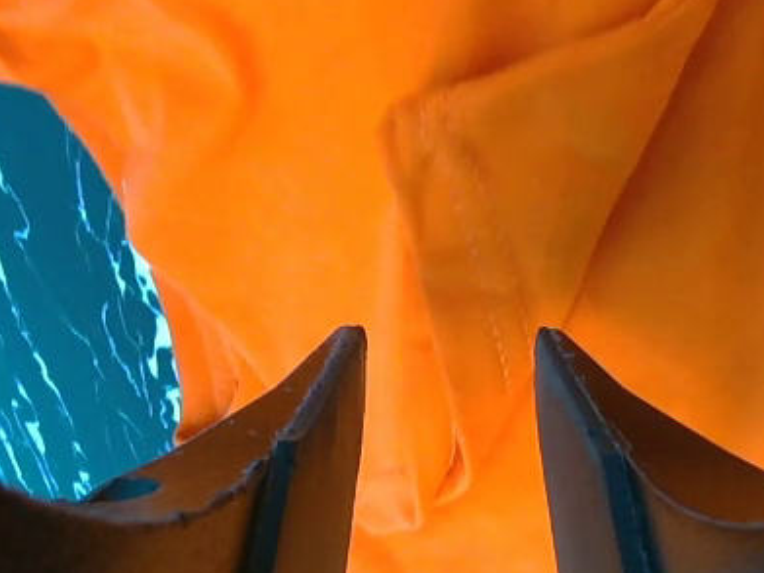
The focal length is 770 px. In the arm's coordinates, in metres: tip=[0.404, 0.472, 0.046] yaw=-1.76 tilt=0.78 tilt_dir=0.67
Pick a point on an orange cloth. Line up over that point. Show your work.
Orange cloth: pixel (680, 69)
Where the gripper would land: (481, 325)
Offset right in the image ≈ 0.032 m
Offset up in the image ≈ 0.053 m
Image right, in the arm's axes = (cos(yaw), sin(yaw)) = (cos(-1.76), sin(-1.76)) = (-0.188, -0.982)
Image up, in the arm's axes = (-sin(yaw), cos(yaw)) = (0.982, -0.188)
Move = offset right × image right + offset up × image up = 0.032 × (-0.188, -0.982) + 0.053 × (0.982, -0.188) = (0.046, -0.041) m
New position = tip + move = (0.404, 0.472) + (0.046, -0.041) = (0.450, 0.431) m
Length of the move = √(0.046² + (-0.041)²) = 0.062 m
Lined up to begin with (within 0.02 m)? 0.062 ≥ 0.02, so no
